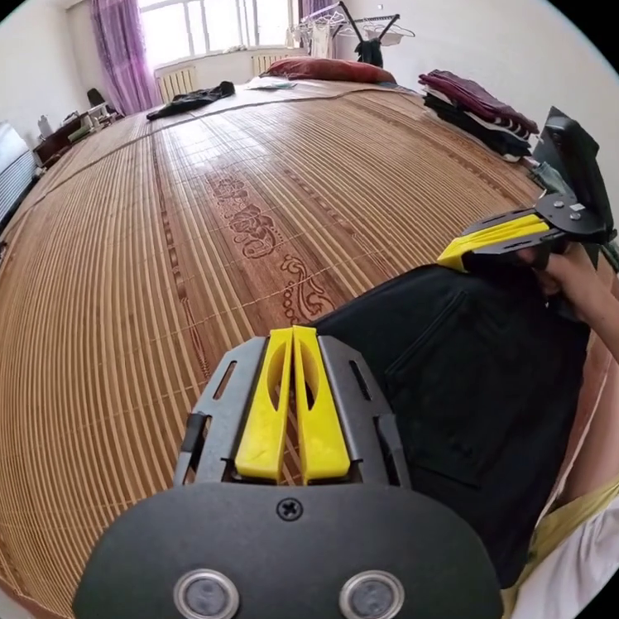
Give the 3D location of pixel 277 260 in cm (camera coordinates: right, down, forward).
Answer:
(-5.1, -8.1, 37.7)

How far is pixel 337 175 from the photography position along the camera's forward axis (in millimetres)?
527

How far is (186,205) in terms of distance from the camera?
456 mm

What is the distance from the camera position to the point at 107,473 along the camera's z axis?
18.6 centimetres

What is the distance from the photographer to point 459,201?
1.697 ft

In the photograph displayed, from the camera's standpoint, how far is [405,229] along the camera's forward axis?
0.434 meters

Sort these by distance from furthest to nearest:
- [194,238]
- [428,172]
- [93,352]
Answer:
1. [428,172]
2. [194,238]
3. [93,352]

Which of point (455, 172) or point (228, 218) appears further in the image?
point (455, 172)

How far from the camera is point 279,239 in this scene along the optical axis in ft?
1.316

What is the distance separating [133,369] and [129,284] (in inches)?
6.70

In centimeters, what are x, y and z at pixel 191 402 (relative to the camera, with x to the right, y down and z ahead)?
(-14.9, 11.7, 25.6)

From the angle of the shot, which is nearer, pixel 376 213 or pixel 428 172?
pixel 376 213

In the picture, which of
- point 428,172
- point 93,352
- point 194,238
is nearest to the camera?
point 93,352

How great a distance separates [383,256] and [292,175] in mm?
312

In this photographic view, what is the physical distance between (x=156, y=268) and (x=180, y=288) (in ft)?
0.265

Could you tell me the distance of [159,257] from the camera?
37.5 cm

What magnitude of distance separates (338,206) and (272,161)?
0.857 feet

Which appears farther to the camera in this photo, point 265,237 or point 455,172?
point 455,172

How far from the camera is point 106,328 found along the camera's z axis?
0.972ft

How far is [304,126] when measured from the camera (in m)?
0.727

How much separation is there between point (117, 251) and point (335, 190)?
49.3 cm

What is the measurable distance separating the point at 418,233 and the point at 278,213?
278 millimetres

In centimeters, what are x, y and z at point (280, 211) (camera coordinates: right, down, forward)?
(-5.4, -19.5, 44.2)
